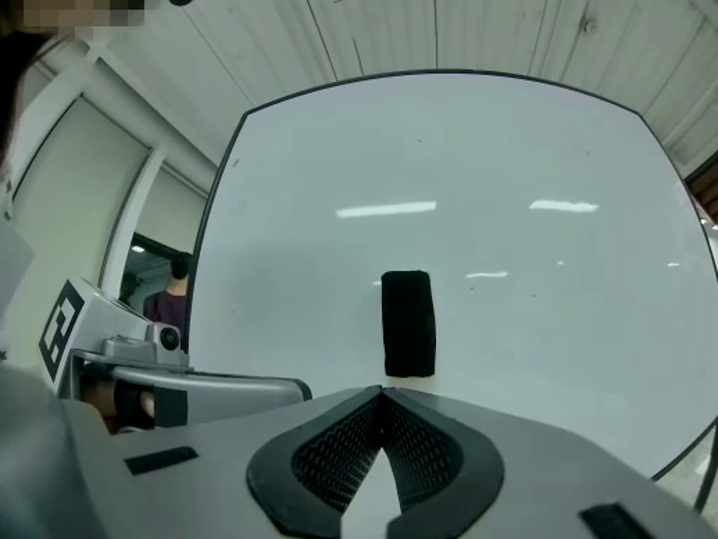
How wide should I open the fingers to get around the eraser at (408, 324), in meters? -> 0.063m
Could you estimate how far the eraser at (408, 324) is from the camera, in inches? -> 9.6in
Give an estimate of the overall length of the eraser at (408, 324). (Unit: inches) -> 5.0in
